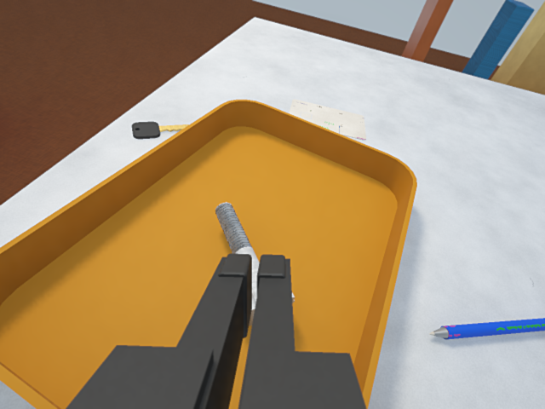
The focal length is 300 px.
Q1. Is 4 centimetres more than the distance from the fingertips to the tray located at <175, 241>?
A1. No

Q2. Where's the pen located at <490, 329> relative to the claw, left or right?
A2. Pretty sure it's right.

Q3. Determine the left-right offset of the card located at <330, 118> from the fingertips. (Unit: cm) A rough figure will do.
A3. That's 6 centimetres right.

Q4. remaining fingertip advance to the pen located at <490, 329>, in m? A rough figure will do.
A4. The pen located at <490, 329>: 0.05 metres.

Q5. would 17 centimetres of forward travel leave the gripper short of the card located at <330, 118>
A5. Yes

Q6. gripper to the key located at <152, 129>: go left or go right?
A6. Hmm, left.

